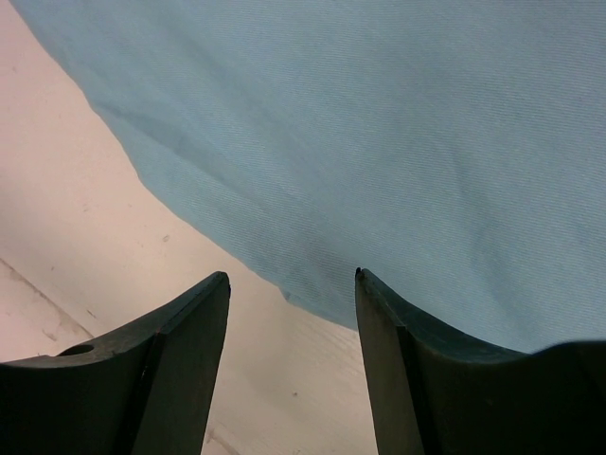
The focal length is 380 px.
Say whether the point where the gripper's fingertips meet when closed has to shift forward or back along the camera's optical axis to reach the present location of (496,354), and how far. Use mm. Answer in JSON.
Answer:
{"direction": "back", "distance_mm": 82}

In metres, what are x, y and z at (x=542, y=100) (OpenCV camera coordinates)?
(0.126, -0.069, 0.196)

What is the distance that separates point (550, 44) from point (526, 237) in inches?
4.01

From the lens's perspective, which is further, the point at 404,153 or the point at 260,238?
the point at 260,238

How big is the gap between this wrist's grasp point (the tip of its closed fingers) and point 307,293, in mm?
104

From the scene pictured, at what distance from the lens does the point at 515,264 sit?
20.7 centimetres

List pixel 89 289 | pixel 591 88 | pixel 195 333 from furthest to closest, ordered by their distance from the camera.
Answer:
pixel 89 289 > pixel 591 88 > pixel 195 333

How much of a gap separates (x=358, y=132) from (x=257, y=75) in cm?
8.1

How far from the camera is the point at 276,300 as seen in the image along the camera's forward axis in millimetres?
258

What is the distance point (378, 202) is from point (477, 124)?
0.070 meters

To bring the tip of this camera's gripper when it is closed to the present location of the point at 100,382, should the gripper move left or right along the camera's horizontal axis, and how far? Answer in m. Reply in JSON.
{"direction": "left", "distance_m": 0.026}

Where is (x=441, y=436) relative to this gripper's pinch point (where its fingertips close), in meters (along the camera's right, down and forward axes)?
(0.029, 0.016, -0.085)

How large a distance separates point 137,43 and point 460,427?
1.049 feet

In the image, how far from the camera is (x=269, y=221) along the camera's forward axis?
25.5 centimetres

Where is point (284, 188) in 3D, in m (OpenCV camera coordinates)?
(-0.014, -0.028, 0.250)

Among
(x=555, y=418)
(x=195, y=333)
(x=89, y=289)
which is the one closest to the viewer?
(x=555, y=418)

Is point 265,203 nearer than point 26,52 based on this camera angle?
Yes

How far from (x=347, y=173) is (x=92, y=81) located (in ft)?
0.737

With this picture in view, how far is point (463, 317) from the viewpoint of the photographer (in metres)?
0.218

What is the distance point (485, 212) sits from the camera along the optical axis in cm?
21.0

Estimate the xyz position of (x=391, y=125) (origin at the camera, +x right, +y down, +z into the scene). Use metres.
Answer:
(0.052, -0.063, 0.223)

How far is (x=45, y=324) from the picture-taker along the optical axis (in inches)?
13.28

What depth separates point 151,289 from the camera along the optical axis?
29.4cm

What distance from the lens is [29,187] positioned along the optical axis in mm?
332

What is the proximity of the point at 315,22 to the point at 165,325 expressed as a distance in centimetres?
21.4

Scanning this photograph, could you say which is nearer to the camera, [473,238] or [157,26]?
[473,238]

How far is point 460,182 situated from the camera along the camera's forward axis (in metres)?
0.213
